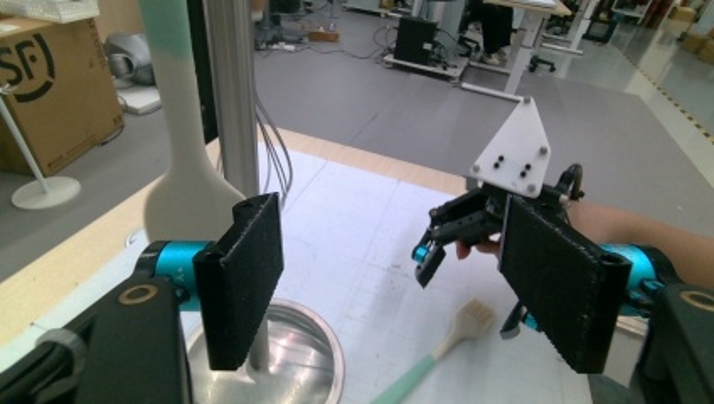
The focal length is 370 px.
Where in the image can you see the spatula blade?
(189, 194)

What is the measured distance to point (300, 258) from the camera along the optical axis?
435 mm

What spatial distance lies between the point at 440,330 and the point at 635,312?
325 millimetres

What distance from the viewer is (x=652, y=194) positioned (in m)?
1.944

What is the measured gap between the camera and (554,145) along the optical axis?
2285 millimetres

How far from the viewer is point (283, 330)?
0.350 metres

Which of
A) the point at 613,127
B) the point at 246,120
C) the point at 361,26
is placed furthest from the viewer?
the point at 361,26

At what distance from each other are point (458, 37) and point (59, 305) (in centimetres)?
360.6

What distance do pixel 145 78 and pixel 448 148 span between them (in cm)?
183.2

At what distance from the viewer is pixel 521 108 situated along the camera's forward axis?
0.982 ft

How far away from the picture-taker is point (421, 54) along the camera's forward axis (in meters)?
3.053

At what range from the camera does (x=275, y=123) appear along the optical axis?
208.7 centimetres

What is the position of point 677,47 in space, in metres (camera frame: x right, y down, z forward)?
(4.285, -2.053, 4.852)

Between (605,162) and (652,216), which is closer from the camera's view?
(652,216)

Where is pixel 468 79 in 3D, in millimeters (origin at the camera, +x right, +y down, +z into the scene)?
(967, -1053, 3154)

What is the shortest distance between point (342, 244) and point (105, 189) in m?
1.394

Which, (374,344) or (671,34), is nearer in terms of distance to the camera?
(374,344)

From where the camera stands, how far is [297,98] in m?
2.408
